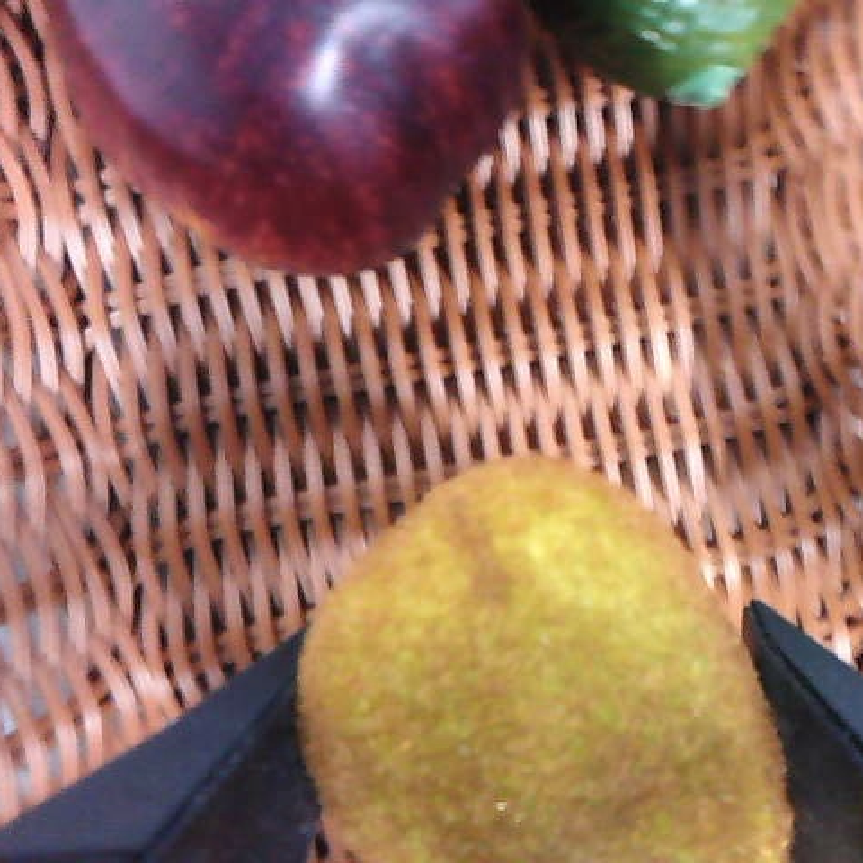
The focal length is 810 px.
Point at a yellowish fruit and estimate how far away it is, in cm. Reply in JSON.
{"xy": [536, 682], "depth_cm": 8.1}
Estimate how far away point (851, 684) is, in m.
0.095
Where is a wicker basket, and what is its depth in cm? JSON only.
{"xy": [680, 358], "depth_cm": 15.1}
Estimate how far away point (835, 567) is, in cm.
15.2
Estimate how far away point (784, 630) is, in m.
0.110
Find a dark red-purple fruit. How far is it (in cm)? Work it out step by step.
Position in the image: (304, 108)
Edges: (90, 137), (497, 137)
Apparent size = 497 - 90 = 407 px
True size: about 5.3 cm
Depth = focal length * true size / apparent size = 810 * 5.3 / 407 = 10.5 cm
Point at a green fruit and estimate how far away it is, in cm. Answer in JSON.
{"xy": [673, 36], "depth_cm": 11.5}
